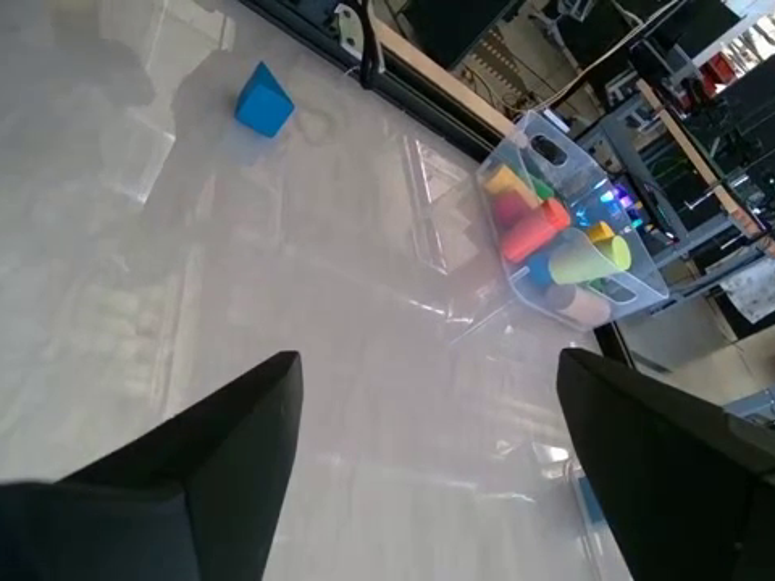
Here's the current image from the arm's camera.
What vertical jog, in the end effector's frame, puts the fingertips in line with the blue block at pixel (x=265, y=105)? Up: 0.048 m
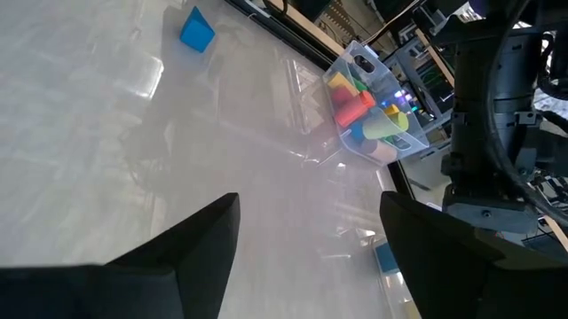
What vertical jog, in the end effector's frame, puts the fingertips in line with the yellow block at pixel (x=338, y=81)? Up: 0.007 m
